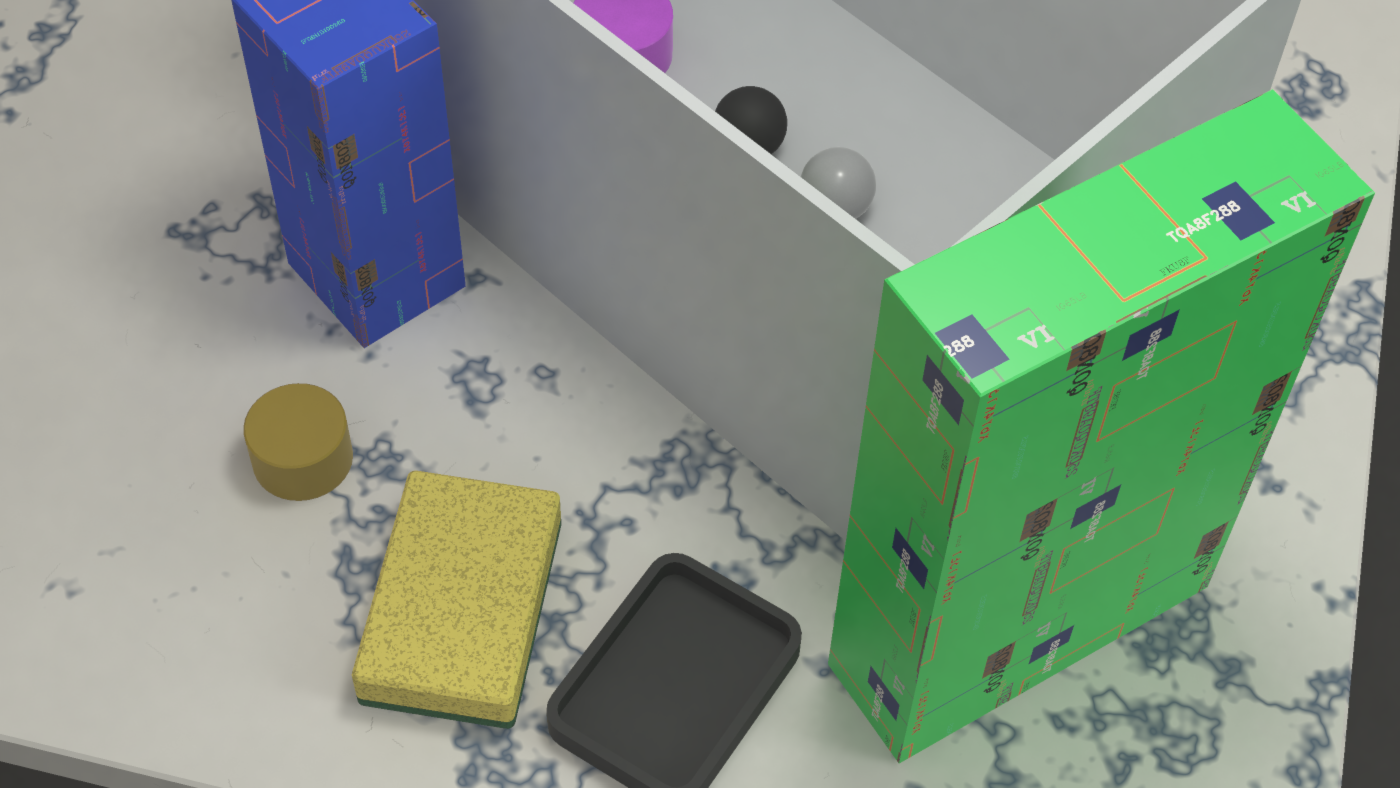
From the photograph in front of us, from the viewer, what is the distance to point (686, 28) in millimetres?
1250

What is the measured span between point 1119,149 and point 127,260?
0.519 metres

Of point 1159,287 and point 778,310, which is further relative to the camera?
point 778,310

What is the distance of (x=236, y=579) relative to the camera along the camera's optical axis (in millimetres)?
1050

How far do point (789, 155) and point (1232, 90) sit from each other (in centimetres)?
26.9

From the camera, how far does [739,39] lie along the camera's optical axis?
1246 millimetres

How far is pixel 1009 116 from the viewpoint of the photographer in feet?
3.963

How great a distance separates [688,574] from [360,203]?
0.760ft

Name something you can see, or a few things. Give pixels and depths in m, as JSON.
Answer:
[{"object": "box", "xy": [1079, 414], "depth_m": 0.818}, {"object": "cylinder", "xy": [298, 441], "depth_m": 1.057}]

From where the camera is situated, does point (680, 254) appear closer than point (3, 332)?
Yes

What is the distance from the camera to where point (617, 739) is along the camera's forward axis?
1004 mm

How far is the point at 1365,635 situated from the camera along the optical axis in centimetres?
177.7

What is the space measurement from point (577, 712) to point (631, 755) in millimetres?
33

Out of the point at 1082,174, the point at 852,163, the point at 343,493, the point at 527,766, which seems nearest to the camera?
the point at 1082,174

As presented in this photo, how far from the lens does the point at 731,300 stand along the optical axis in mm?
1006

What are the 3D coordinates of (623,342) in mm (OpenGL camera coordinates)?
(-38, 26, -1119)

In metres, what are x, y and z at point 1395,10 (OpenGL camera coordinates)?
(0.397, 0.219, -1.273)

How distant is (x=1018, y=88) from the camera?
3.895 feet
